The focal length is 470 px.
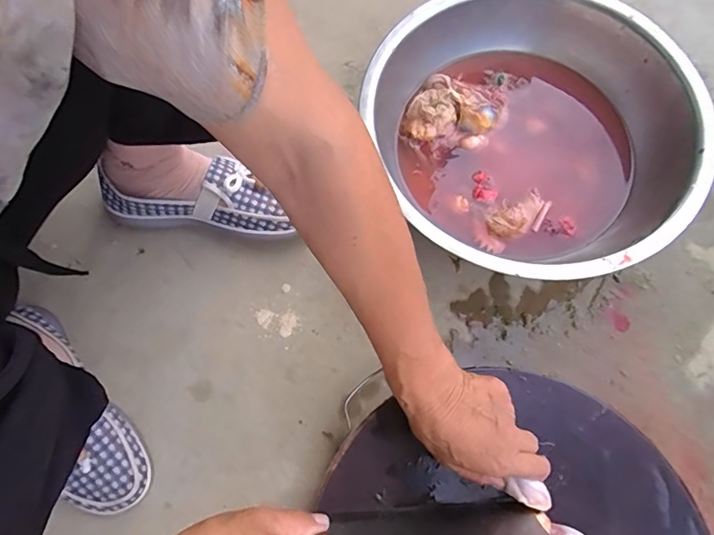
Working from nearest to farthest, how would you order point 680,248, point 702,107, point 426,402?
point 426,402, point 702,107, point 680,248

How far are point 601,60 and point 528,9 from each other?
10.9 centimetres

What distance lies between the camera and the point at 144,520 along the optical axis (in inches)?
18.41

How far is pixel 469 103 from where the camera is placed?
1.853 ft

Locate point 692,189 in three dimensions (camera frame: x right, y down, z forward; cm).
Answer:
(32.7, -7.6, 46.0)

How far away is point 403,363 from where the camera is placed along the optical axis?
14.13 inches

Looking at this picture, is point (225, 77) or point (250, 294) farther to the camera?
point (250, 294)

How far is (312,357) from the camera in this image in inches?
20.51

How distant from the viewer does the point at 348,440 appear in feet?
1.514

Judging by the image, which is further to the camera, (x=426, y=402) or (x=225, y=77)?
(x=426, y=402)

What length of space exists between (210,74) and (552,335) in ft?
1.490

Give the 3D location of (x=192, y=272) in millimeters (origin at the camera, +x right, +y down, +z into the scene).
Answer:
(-195, 6, 551)

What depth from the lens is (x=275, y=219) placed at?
0.514 metres

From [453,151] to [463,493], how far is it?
1.208 ft

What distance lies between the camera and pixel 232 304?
0.537m

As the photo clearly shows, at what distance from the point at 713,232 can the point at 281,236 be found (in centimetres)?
51.5

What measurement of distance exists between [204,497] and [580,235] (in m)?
0.491

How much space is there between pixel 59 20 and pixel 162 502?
0.458 m

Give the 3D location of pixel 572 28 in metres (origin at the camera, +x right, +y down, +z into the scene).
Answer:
(0.260, -0.290, 0.567)

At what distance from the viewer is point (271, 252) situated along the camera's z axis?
552mm

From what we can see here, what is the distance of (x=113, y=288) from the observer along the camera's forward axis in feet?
1.797

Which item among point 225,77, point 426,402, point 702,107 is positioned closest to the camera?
point 225,77
